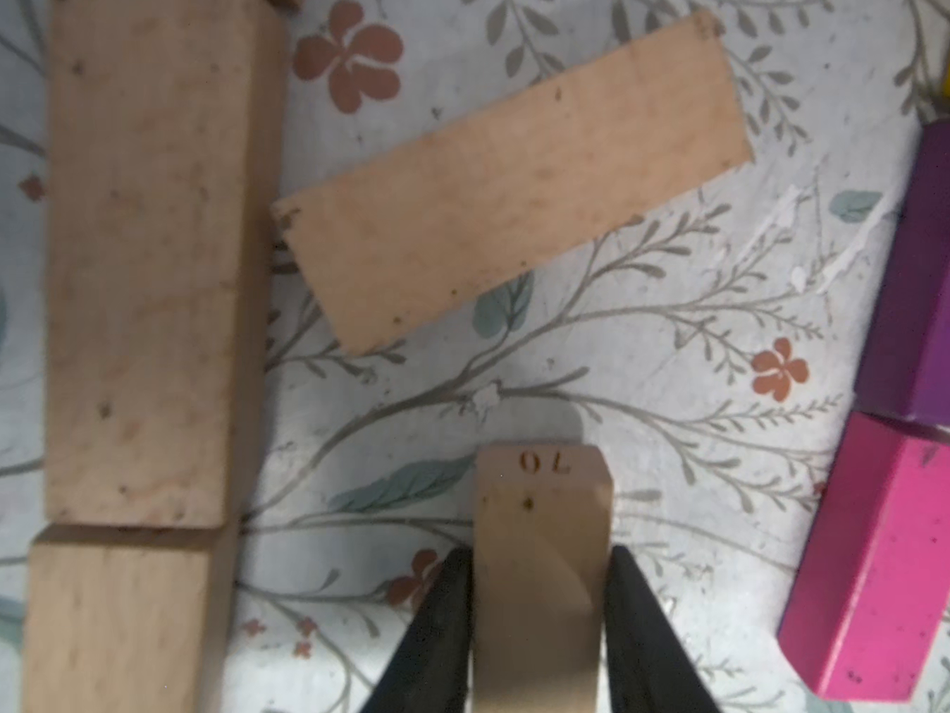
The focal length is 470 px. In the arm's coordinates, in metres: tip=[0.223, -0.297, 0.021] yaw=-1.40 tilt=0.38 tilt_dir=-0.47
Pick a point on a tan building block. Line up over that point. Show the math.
Tan building block: at (535, 511)
Where the gripper would land: (535, 571)
Offset right in the picture ≈ -0.003 m
Offset up in the picture ≈ 0.020 m
Picture right, in the arm's axes = (cos(yaw), sin(yaw)) = (cos(-1.40), sin(-1.40)) = (0.170, -0.985)
Picture up, in the arm's axes = (-sin(yaw), cos(yaw)) = (0.985, 0.170)
Move = offset right × picture right + offset up × picture up = -0.003 × (0.170, -0.985) + 0.020 × (0.985, 0.170) = (0.019, 0.006) m
Target = tip + move = (0.223, -0.297) + (0.019, 0.006) = (0.242, -0.291) m
Length of the move = √(0.019² + 0.006²) = 0.01992 m
Lined up to begin with (within 0.02 m)? 0.01992 < 0.02, so yes
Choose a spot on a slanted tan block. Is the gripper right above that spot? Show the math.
Slanted tan block: at (509, 182)
Where the gripper would land: (535, 571)
Offset right in the picture ≈ -0.006 m
Offset up in the picture ≈ 0.071 m
Picture right, in the arm's axes = (cos(yaw), sin(yaw)) = (cos(-1.40), sin(-1.40)) = (0.170, -0.985)
Picture up, in the arm's axes = (-sin(yaw), cos(yaw)) = (0.985, 0.170)
Move = offset right × picture right + offset up × picture up = -0.006 × (0.170, -0.985) + 0.071 × (0.985, 0.170) = (0.069, 0.018) m
Target = tip + move = (0.223, -0.297) + (0.069, 0.018) = (0.292, -0.279) m
Length of the move = √(0.069² + 0.018²) = 0.071 m
Lined up (within 0.02 m)? 0.071 ≥ 0.02, so no
